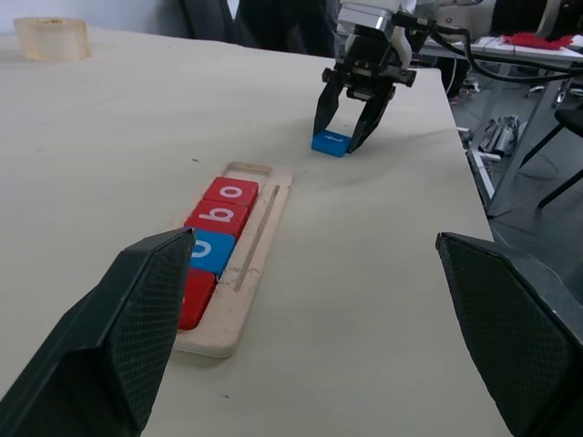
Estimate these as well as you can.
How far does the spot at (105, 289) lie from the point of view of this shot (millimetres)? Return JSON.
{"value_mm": 64}
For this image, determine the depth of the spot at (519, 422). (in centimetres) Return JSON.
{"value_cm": 6.7}
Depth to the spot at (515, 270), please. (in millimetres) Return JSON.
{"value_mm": 70}
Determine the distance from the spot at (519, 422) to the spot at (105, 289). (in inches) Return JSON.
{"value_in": 3.2}
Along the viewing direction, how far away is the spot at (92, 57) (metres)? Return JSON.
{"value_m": 0.609}
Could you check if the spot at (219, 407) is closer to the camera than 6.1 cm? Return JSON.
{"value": false}
